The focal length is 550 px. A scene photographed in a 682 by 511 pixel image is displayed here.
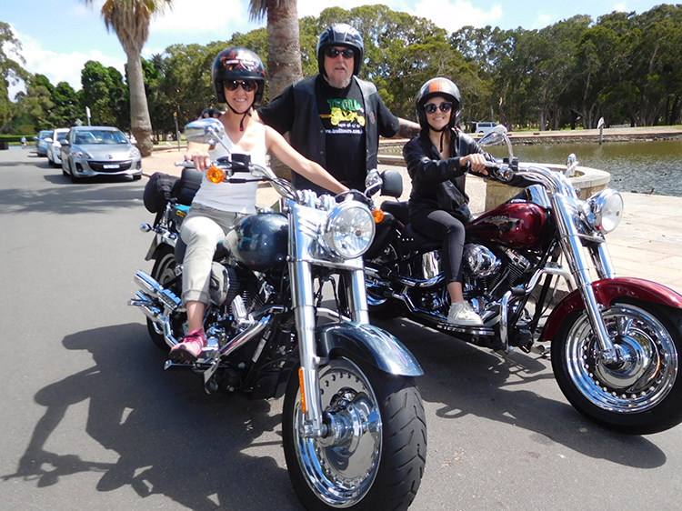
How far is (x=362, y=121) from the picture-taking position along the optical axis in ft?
14.4

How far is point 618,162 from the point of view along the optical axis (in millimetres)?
23484

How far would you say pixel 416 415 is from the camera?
2.13 m

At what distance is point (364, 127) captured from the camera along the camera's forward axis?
14.5 feet

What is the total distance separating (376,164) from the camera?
15.0 ft

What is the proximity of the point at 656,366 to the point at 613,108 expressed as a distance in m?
69.2

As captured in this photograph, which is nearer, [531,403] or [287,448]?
[287,448]

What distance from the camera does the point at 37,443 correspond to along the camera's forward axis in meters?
3.03

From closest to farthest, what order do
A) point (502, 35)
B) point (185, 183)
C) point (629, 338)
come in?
point (629, 338), point (185, 183), point (502, 35)

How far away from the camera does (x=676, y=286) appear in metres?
5.13

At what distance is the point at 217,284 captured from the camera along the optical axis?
3012 millimetres

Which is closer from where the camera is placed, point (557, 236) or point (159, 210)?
point (557, 236)

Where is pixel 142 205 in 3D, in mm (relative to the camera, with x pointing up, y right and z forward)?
(1075, -4233, 11703)

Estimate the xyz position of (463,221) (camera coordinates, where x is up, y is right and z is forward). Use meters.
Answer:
(0.26, 0.94, 4.22)

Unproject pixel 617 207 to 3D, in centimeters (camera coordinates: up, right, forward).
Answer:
(30, 173, 343)

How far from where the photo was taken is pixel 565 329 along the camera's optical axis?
11.0 feet

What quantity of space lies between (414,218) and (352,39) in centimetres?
140

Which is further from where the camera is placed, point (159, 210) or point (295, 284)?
point (159, 210)

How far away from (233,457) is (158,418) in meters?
0.67

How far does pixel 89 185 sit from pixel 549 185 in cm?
1544

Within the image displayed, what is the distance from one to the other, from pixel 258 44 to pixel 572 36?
126 feet

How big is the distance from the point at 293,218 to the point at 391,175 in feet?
2.39

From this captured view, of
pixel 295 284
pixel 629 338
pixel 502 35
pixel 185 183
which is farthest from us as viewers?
pixel 502 35
